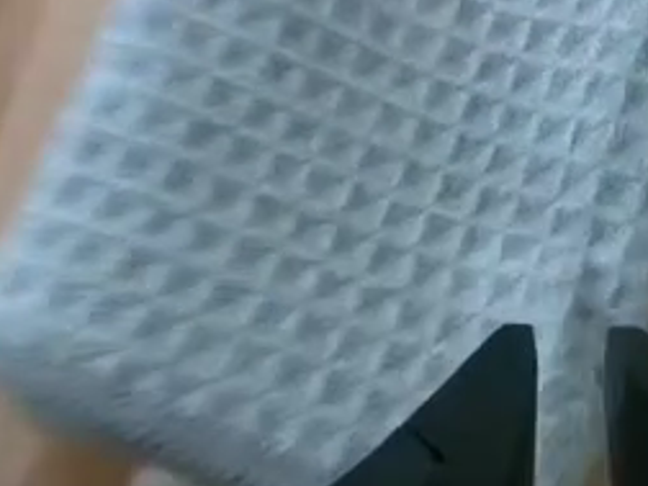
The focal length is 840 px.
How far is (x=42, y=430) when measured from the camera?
6.05 inches

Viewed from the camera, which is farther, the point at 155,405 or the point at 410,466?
the point at 155,405

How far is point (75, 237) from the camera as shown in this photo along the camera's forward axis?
134 mm

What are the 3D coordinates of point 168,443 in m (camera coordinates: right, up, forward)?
(-0.022, -0.030, 0.132)

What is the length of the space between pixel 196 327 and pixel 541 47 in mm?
72

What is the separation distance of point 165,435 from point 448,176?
0.059 m

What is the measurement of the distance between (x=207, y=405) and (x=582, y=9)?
89 mm

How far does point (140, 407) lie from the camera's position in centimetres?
13.2

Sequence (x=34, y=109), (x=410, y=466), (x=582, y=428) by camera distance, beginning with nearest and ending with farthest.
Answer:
(x=410, y=466), (x=582, y=428), (x=34, y=109)

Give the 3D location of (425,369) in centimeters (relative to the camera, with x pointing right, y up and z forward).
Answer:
(1.6, -2.0, 13.1)

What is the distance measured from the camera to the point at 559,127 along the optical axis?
0.439 ft

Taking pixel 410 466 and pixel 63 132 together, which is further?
pixel 63 132

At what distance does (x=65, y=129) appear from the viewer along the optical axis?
5.44 inches

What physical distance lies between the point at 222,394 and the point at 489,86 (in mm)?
65

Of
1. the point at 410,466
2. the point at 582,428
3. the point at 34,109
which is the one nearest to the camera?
the point at 410,466

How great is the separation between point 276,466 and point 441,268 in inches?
1.54

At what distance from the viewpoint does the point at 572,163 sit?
0.433ft

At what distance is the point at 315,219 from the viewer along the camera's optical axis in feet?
0.447

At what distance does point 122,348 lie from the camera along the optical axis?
0.132 m

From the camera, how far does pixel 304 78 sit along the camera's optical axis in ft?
0.455

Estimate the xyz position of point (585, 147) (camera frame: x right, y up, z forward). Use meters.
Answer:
(0.043, 0.016, 0.132)

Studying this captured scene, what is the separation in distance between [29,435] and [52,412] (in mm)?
21

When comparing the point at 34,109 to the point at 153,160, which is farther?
the point at 34,109
